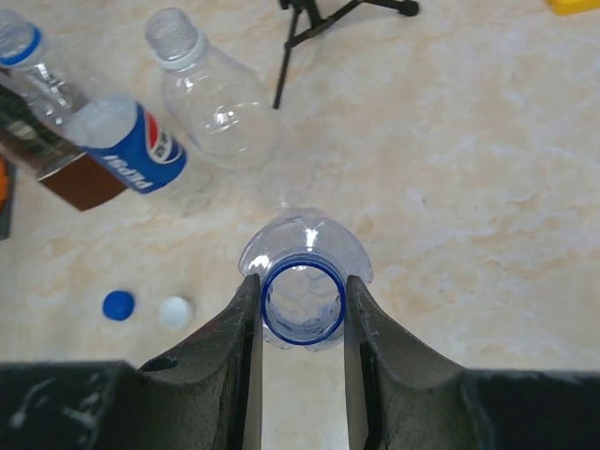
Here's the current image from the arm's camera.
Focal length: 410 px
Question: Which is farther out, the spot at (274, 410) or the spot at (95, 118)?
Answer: The spot at (274, 410).

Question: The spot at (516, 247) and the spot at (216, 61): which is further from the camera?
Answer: The spot at (516, 247).

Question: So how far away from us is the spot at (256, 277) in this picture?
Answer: ~0.138m.

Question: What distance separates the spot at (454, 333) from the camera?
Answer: ~0.324m.

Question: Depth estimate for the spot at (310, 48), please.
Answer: ~0.467m.

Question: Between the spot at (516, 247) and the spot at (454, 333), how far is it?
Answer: ~0.090m.

